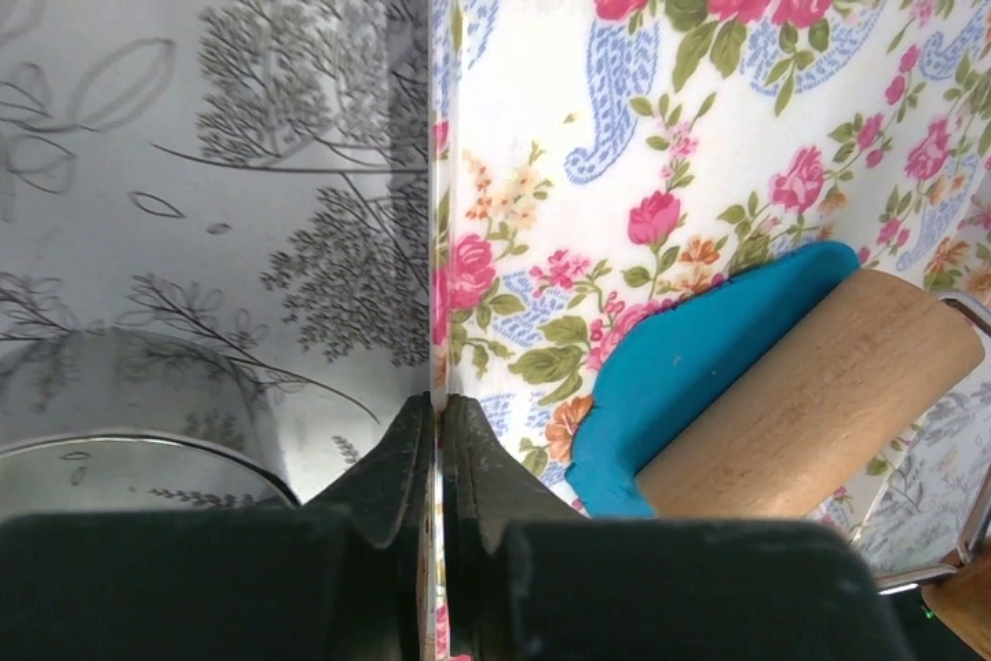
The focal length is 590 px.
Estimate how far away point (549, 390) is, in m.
0.17
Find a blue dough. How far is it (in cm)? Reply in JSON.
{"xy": [693, 347], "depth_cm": 17.6}
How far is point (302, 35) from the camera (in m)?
0.10
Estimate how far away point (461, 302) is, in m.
0.14
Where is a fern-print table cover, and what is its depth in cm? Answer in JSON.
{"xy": [676, 137], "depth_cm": 14.0}
